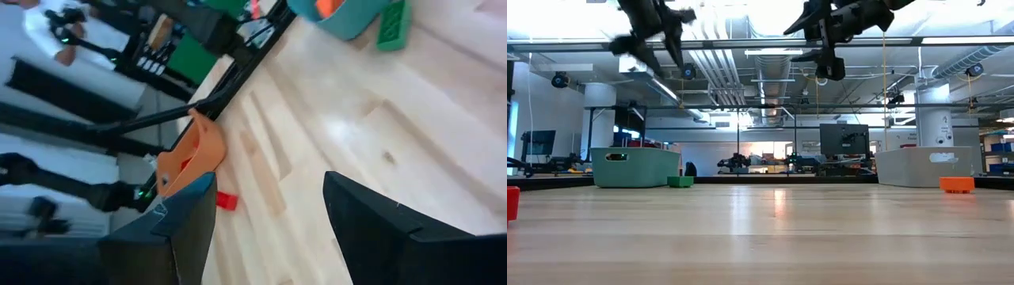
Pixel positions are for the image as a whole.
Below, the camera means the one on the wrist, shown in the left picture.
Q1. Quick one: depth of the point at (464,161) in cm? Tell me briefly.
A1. It's 26.5 cm away.

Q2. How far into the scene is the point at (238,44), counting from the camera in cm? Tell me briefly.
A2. It's 57.2 cm away.

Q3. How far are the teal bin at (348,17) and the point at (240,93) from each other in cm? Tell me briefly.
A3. The distance is about 31.7 cm.

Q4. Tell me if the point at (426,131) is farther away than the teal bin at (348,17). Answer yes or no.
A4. No.

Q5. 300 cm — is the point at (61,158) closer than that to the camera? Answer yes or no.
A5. No.

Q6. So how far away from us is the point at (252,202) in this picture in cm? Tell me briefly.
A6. I'd say 48.9 cm.

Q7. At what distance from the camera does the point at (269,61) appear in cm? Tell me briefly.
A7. Somewhere near 57.5 cm.

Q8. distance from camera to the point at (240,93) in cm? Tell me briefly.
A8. 63.0 cm.

